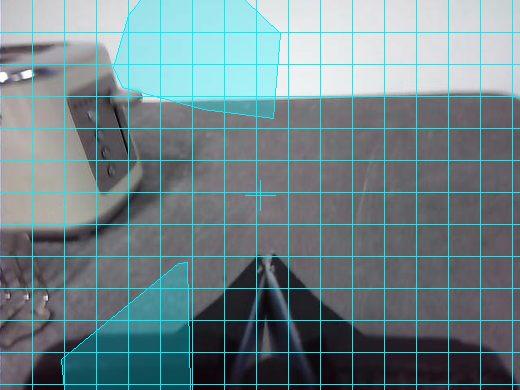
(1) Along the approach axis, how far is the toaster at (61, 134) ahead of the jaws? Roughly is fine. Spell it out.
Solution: two hundred twenty-eight millimetres
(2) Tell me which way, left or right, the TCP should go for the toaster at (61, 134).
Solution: left
